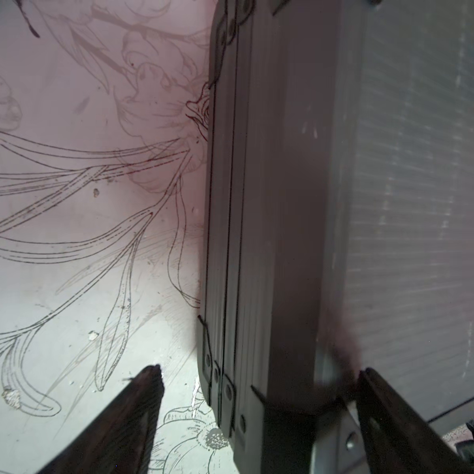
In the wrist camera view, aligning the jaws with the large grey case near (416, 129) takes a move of 5.7 cm right and 7.6 cm up.
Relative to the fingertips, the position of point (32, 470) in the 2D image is lower.
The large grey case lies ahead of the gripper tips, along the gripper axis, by 4.0 cm.
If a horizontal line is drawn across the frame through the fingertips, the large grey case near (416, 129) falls above it.
